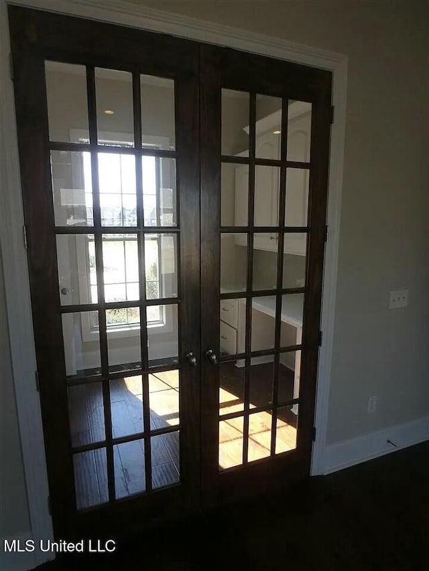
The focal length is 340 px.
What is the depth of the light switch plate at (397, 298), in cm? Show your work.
Endpoints: (398, 290), (398, 308)
True size ≈ 12.5 cm
Apparent size = 308 − 290 = 18 px
Distance = focal length × true size / apparent size = 340 × 12.5 / 18 = 236.1 cm
